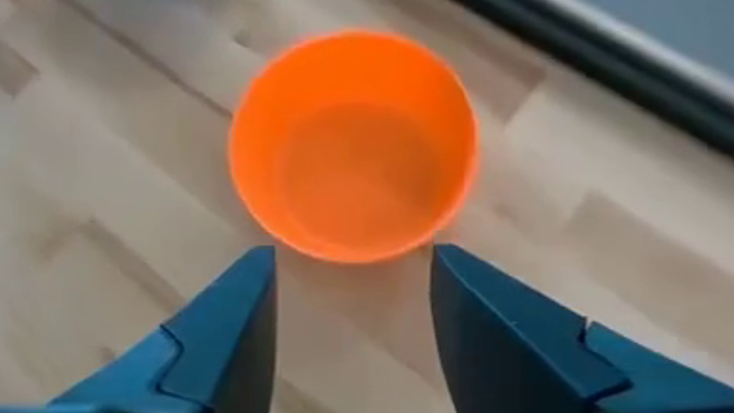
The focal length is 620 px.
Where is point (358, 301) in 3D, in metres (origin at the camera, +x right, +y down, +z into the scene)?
(-0.005, 0.048, 0.318)

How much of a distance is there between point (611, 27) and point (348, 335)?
0.219 metres

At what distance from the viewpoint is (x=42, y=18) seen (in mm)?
379

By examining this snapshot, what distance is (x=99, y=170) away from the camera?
0.344 m

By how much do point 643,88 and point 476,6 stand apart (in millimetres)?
102

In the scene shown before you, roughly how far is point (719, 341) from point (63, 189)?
1.146 feet

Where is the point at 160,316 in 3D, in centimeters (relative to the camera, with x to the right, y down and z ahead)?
(-10.8, 5.8, 31.8)

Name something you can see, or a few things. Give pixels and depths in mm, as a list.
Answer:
- orange mini bowl (352,176): 337 mm

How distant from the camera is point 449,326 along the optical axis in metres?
0.098

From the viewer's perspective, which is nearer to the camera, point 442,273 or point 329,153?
point 442,273

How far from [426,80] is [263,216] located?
0.109m

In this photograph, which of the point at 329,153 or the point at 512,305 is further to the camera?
the point at 329,153

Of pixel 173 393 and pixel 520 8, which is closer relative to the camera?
pixel 173 393

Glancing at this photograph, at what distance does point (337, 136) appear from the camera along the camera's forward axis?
34.5 centimetres

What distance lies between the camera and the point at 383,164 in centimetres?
33.9

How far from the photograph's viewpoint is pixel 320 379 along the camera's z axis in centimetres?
30.7

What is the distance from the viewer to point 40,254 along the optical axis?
330mm

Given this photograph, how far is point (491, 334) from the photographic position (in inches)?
3.30
